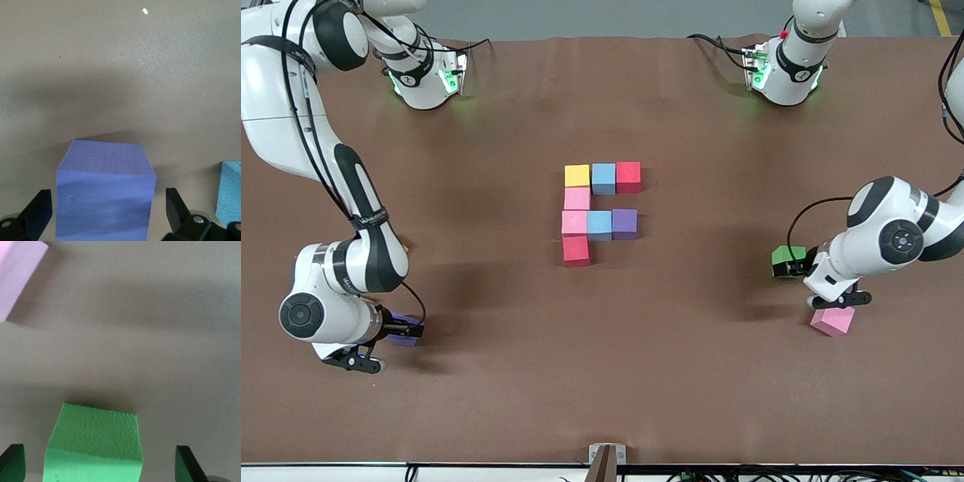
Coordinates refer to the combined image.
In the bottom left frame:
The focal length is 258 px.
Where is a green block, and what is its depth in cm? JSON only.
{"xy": [93, 467], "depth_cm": 15.4}
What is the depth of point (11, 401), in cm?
20.6
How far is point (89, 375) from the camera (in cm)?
20.1
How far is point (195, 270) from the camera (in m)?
0.180
